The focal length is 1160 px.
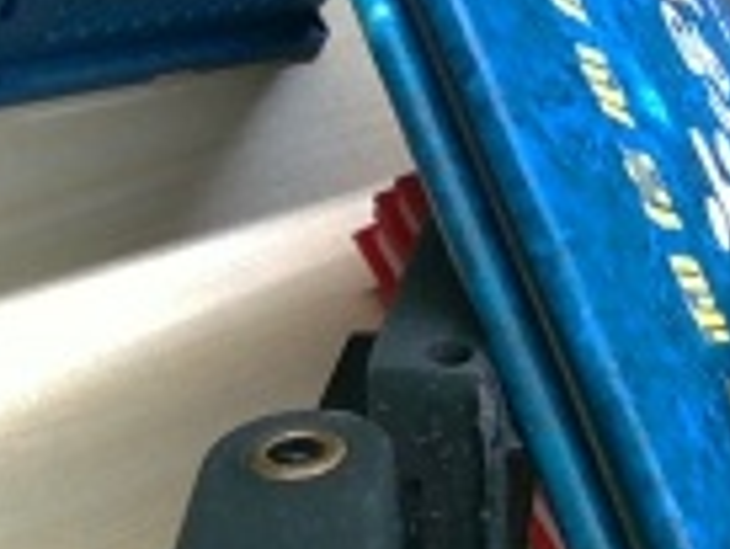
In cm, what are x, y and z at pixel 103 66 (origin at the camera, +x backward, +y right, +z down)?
(-26.9, -5.6, -4.6)

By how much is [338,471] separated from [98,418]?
176 millimetres

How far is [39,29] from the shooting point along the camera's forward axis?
0.252 metres

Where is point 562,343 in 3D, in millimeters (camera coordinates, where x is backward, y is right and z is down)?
(-77, 13, 5)

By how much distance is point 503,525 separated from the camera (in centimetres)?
8.0

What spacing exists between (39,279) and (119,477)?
1.69 inches

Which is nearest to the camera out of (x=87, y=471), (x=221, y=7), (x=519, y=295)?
(x=519, y=295)

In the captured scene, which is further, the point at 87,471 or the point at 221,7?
the point at 221,7

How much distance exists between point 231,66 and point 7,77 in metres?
0.054

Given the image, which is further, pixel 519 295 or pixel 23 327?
pixel 23 327

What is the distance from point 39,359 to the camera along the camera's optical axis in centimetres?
24.0

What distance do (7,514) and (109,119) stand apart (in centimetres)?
9.0

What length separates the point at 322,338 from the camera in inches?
10.53

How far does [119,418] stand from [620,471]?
0.179 meters

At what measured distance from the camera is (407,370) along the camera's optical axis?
78 mm

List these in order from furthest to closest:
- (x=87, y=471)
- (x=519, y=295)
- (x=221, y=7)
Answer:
(x=221, y=7), (x=87, y=471), (x=519, y=295)

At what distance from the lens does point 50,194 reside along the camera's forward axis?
256mm

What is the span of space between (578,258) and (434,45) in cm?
1.9

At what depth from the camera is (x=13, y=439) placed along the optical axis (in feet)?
0.759

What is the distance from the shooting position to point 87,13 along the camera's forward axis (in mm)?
255

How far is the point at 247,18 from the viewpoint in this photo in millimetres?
290

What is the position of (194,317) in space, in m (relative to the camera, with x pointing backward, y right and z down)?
(-0.257, -0.034, 0.009)
